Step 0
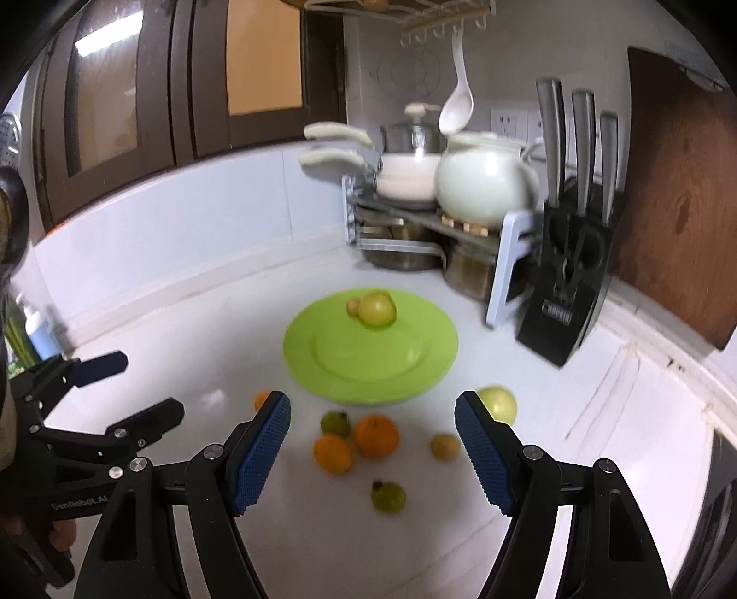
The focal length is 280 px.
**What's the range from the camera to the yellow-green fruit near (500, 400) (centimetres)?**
23 cm

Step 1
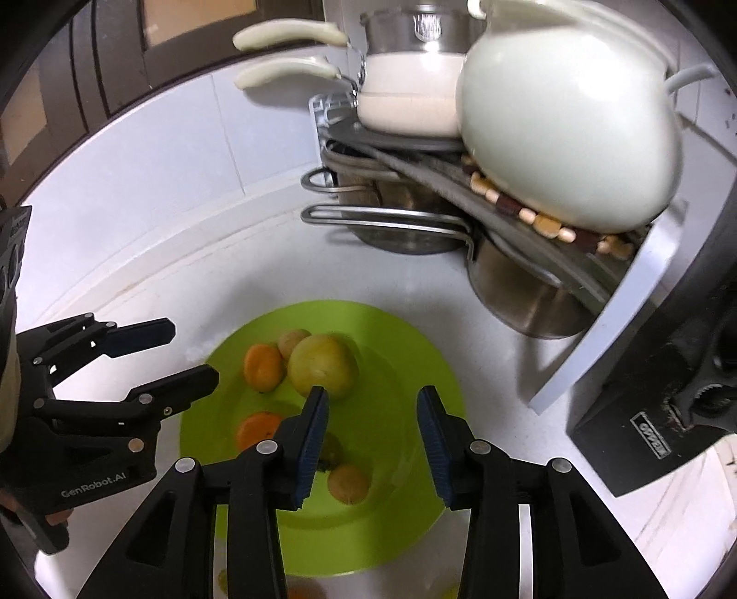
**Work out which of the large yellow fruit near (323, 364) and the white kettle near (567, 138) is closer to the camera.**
the white kettle

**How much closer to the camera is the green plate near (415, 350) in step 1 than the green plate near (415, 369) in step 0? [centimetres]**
10 cm

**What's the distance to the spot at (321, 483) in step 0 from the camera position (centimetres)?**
21 cm

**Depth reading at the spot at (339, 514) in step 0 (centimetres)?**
19 cm

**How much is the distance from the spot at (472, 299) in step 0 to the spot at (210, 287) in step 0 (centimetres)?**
50 cm

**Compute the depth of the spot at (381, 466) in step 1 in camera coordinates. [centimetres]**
17 cm

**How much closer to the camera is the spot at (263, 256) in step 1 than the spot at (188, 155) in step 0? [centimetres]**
8 cm

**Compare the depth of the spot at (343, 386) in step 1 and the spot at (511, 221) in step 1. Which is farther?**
the spot at (343, 386) in step 1

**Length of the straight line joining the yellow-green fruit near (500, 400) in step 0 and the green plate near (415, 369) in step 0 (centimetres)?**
11 cm

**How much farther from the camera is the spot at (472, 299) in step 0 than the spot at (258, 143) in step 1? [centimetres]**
13 cm

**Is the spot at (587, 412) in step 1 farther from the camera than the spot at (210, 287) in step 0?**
no

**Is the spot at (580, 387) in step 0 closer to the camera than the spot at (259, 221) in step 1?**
yes

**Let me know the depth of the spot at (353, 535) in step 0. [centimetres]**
18 cm

